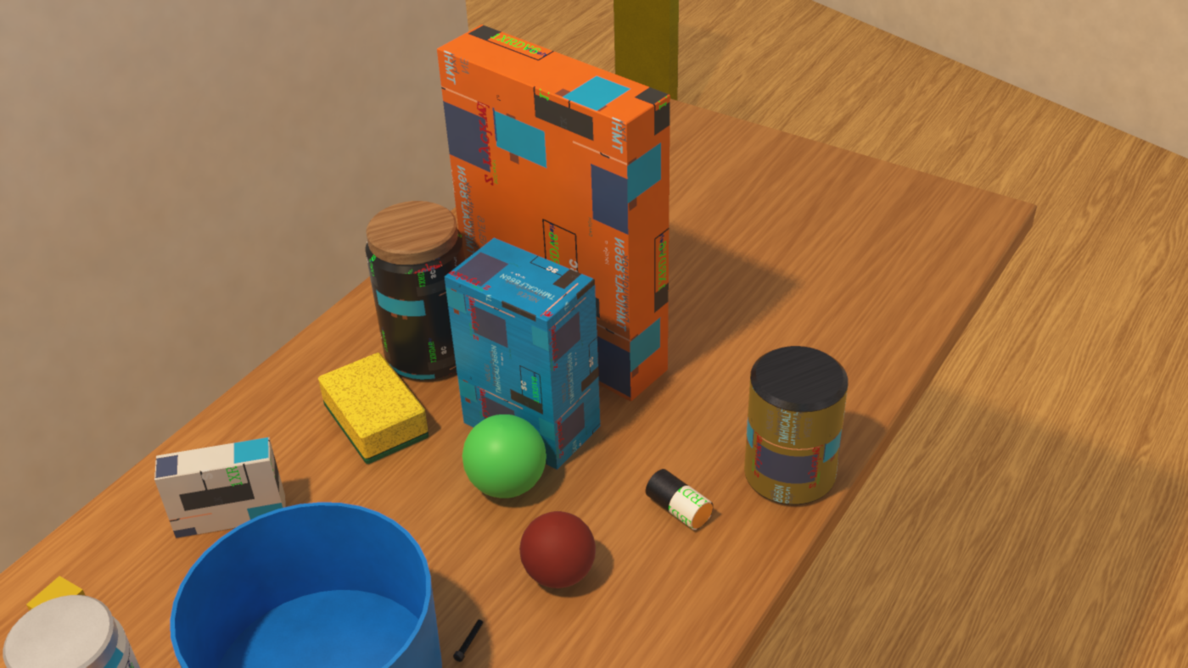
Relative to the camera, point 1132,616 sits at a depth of 81.4 inches.
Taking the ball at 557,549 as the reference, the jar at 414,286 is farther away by 5.7 inches.
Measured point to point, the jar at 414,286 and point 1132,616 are 59.2 inches apart.
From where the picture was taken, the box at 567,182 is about 40.2 inches away.
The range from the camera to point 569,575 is 36.9 inches.
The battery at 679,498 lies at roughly 39.4 inches from the camera.
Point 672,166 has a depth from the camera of 55.3 inches.
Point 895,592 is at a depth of 83.4 inches.
